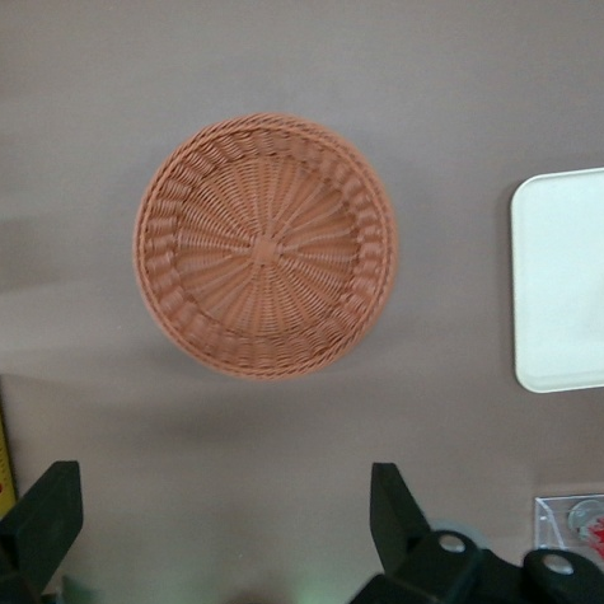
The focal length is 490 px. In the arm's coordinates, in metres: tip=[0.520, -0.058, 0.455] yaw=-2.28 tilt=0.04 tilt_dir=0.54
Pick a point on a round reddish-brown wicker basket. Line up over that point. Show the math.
Round reddish-brown wicker basket: at (267, 240)
Spot straight below the gripper: (269, 299)
Offset right in the picture ≈ -0.001 m
Offset up in the picture ≈ 0.070 m
Picture right, in the arm's axes = (cos(yaw), sin(yaw)) = (cos(-2.28), sin(-2.28)) = (-0.651, -0.759)
Picture up, in the arm's axes = (-sin(yaw), cos(yaw)) = (0.759, -0.651)
Move = offset right × picture right + offset up × picture up = -0.001 × (-0.651, -0.759) + 0.070 × (0.759, -0.651) = (0.054, -0.045) m
Goal = tip + move = (0.520, -0.058) + (0.054, -0.045) = (0.574, -0.103) m
Distance to move = √(0.054² + (-0.045)²) = 0.070 m
Lined up before moving (within 0.02 m)? 0.070 ≥ 0.02, so no
